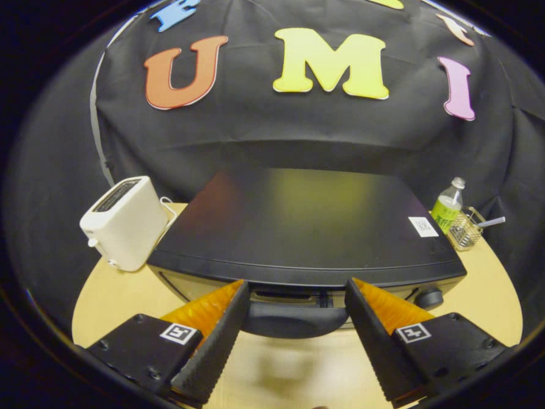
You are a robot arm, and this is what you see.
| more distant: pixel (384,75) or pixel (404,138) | Pixel (404,138). |
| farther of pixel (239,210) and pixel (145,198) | Pixel (145,198). |
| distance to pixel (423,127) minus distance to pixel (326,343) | 22 centimetres. |
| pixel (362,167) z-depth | 55 centimetres. |
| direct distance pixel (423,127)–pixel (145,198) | 81 centimetres. |
